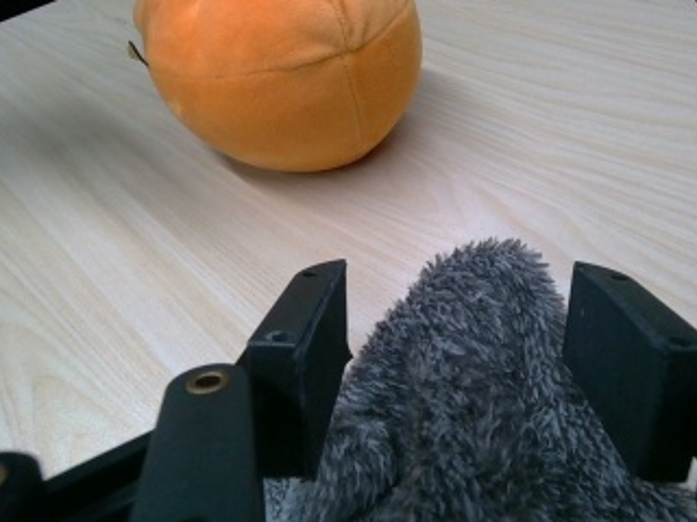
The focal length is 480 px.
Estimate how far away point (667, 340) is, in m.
0.070
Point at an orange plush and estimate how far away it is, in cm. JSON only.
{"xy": [284, 75], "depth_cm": 18.6}
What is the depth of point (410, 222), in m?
0.219
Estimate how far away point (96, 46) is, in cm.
39.4
